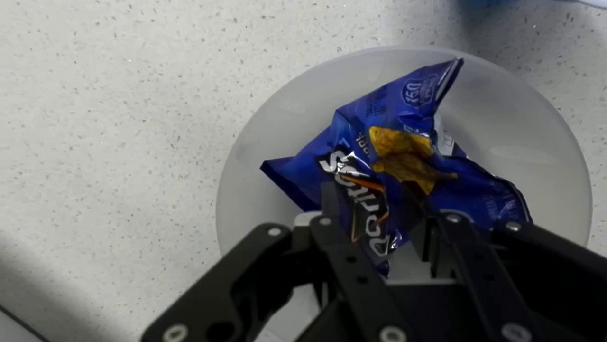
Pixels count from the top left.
Under 52 cm from the camera, the point at (x=198, y=207)? Reply YES or NO.
=> YES
Is the camera closer to the point at (x=349, y=36) than to the point at (x=207, y=325)? Reply YES or NO.
=> NO
Out of the point at (x=155, y=188) and the point at (x=488, y=265), which one is the farther away?
=> the point at (x=155, y=188)
Is the point at (x=26, y=129) in front of the point at (x=220, y=302), as seen from the camera? Reply YES or NO.
=> NO
Roughly how far is the point at (x=198, y=207) from the point at (x=488, y=265) in the actual scene?
=> 24.8 cm
